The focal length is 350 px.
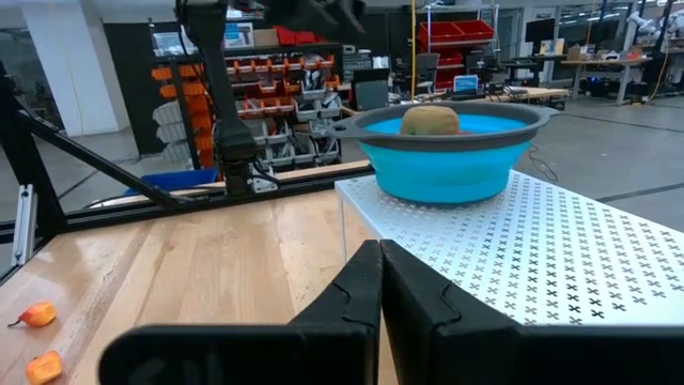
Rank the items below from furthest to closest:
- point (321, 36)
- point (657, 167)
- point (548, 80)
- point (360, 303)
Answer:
point (548, 80), point (657, 167), point (321, 36), point (360, 303)

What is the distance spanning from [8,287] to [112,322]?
23.5 centimetres

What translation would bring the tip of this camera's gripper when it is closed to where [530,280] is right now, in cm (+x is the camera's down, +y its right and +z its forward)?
(4.0, 11.7, 12.4)

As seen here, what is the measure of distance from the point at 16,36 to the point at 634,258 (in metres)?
6.172

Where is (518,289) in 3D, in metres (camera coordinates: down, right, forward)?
(0.063, 0.116, 0.226)

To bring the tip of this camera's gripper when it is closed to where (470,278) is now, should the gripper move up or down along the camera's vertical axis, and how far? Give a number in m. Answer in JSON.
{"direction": "down", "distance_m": 0.041}

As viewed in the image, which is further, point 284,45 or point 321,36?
point 284,45

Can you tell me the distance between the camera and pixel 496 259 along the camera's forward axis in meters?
0.260

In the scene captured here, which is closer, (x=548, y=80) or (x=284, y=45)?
(x=284, y=45)

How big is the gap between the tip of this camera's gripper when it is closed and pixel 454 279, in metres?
0.155

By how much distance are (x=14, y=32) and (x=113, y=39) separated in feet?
6.155

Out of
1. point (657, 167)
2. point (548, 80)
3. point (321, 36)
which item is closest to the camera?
point (321, 36)

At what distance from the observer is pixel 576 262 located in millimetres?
248

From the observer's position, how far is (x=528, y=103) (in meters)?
2.815

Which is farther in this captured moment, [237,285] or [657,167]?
[657,167]

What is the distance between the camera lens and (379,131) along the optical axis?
0.427 m

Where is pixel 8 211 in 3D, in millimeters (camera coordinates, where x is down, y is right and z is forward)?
(146, -2870, 2917)

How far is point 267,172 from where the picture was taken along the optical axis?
2.760ft

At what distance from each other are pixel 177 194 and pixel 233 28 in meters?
1.738

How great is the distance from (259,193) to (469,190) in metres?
0.535

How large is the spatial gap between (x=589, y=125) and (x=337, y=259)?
223.68 inches

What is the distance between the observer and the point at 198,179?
240.8 centimetres

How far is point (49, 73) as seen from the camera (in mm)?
4409

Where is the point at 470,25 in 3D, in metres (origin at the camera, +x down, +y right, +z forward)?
(-2.322, 1.745, 4.707)

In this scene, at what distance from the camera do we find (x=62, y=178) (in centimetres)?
364.5

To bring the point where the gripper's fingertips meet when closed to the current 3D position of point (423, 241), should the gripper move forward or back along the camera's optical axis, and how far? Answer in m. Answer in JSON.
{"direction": "forward", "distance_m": 0.183}

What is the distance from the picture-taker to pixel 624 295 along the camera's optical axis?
0.701 ft
